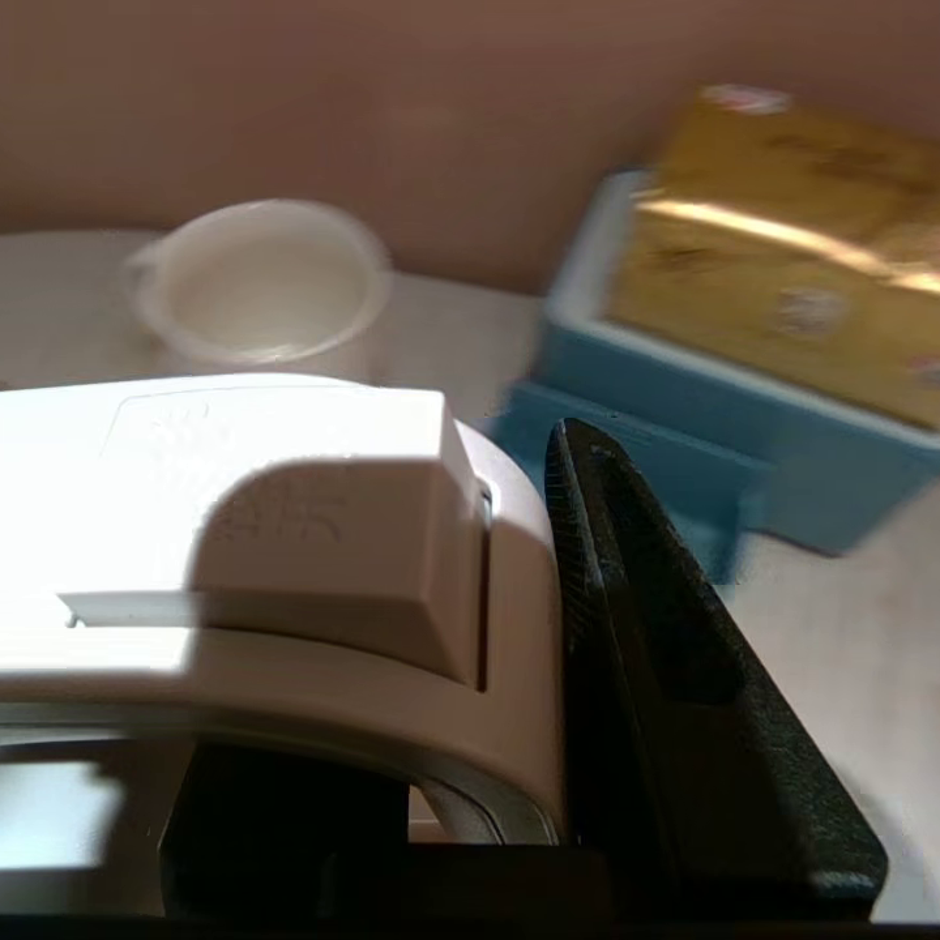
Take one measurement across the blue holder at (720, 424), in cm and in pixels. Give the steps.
Physical size ~ 17.1 cm
Endpoints: (548, 295), (866, 533)
Size in the image = sqrt((866 - 548)**2 + (533 - 295)**2) = 397 px
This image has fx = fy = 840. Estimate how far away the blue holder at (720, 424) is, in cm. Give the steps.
Depth = focal length * physical size / size in the image = 840 * 17.1 / 397 = 36.2 cm
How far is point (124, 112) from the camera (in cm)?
42.4
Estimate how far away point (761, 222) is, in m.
0.28
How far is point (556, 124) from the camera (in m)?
0.39
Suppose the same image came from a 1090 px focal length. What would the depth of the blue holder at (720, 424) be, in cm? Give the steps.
Depth = focal length * physical size / size in the image = 1090 * 17.1 / 397 = 46.9 cm
